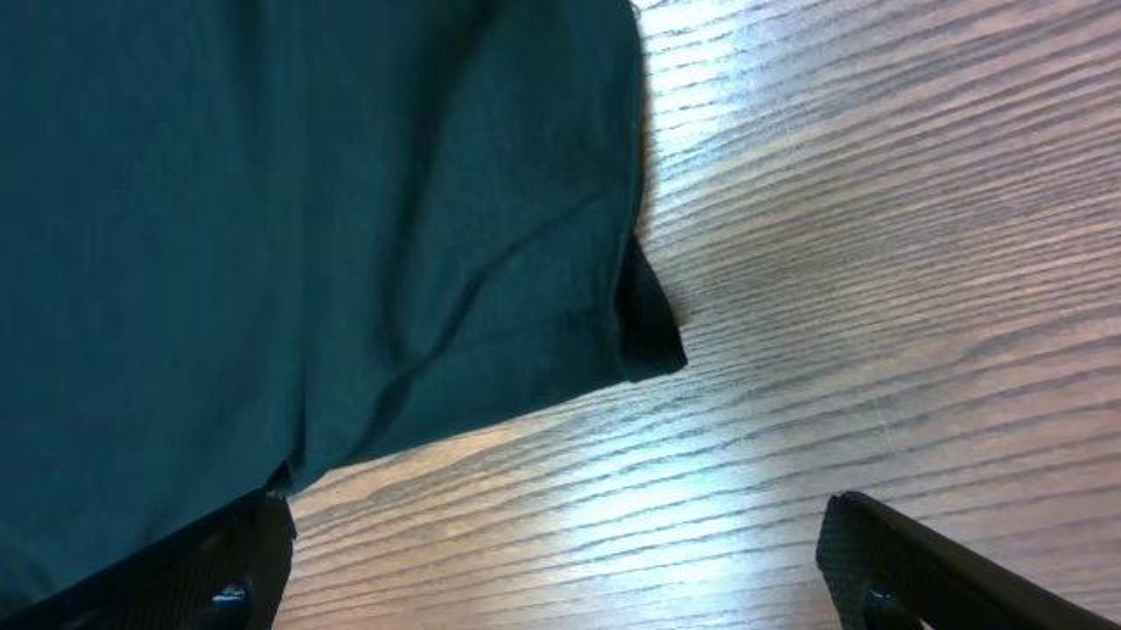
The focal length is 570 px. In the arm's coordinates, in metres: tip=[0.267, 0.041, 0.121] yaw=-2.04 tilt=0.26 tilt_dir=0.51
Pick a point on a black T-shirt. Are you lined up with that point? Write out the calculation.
Black T-shirt: at (324, 272)
Where the gripper would land: (630, 311)
Offset right in the image: about -0.131 m
Offset up in the image: about 0.009 m
Image right, in the arm's axes = (cos(yaw), sin(yaw)) = (cos(-2.04), sin(-2.04)) = (-0.452, -0.892)
Image up, in the arm's axes = (-sin(yaw), cos(yaw)) = (0.892, -0.452)
Move = offset right * image right + offset up * image up = -0.131 * (-0.452, -0.892) + 0.009 * (0.892, -0.452) = (0.067, 0.113) m
Goal = tip + move = (0.267, 0.041) + (0.067, 0.113) = (0.334, 0.154) m
Distance to move = sqrt(0.067^2 + 0.113^2) = 0.131 m
Lined up (within 0.02 m)? 0.131 >= 0.02, so no
